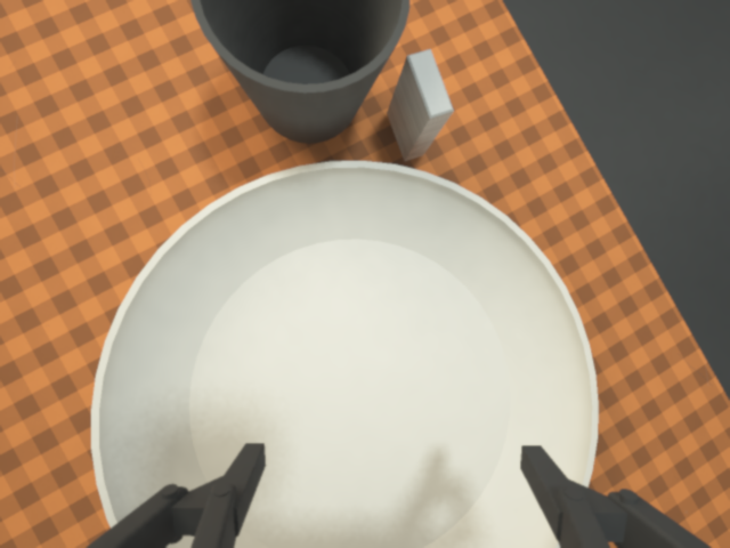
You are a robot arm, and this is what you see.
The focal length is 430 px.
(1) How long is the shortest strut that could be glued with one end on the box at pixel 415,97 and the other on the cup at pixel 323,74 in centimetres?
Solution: 0.8
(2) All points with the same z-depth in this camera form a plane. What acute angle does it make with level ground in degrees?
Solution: 7
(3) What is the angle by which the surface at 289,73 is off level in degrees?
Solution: 0
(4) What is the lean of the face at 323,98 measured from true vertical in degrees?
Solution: 9
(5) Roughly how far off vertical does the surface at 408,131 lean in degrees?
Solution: 0
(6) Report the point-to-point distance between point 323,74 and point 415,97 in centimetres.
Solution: 6.6
